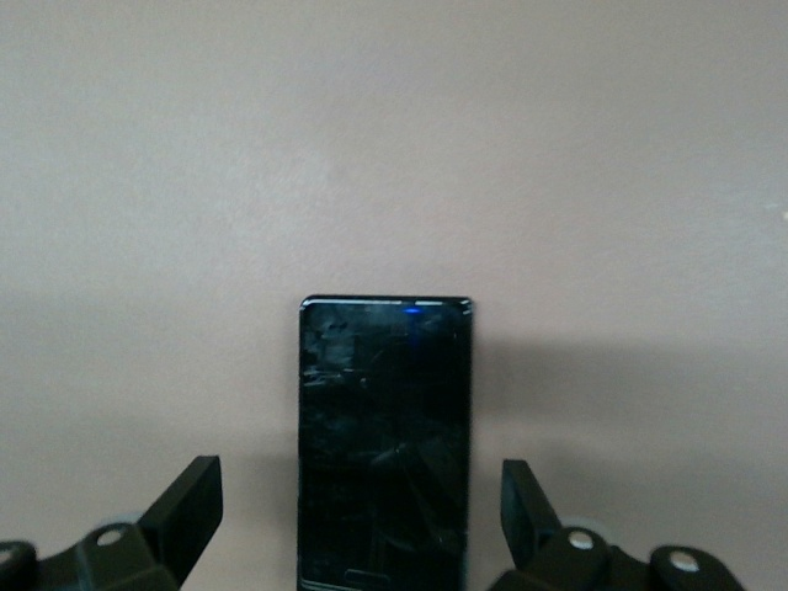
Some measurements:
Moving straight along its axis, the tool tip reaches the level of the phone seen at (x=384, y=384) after 3.5 centimetres.
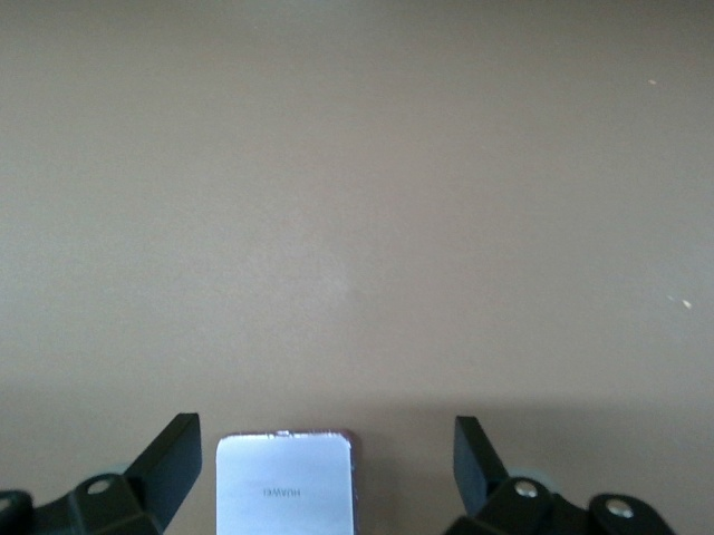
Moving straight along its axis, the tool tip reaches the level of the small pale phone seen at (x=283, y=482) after 5.7 centimetres.
